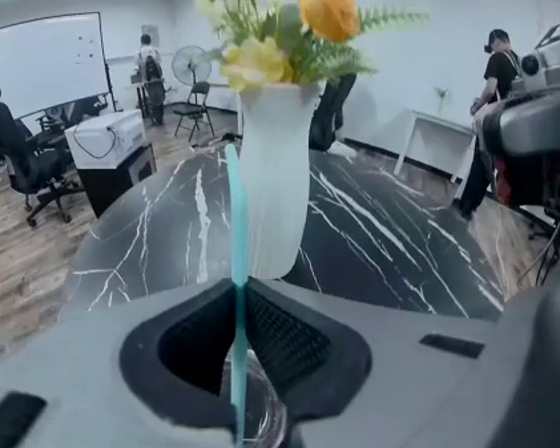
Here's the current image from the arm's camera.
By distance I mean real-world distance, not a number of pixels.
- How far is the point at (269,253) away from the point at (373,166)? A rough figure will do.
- 521 millimeters
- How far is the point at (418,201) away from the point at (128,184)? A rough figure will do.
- 1322 millimeters
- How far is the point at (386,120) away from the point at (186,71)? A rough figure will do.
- 3644 millimeters
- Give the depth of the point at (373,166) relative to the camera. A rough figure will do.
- 608 millimeters
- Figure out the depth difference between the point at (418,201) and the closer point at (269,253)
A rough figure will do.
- 239 millimeters
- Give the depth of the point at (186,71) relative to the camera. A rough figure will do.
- 2864 millimeters
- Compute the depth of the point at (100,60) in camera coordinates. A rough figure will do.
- 1059 millimeters
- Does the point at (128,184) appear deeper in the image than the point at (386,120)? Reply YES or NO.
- NO
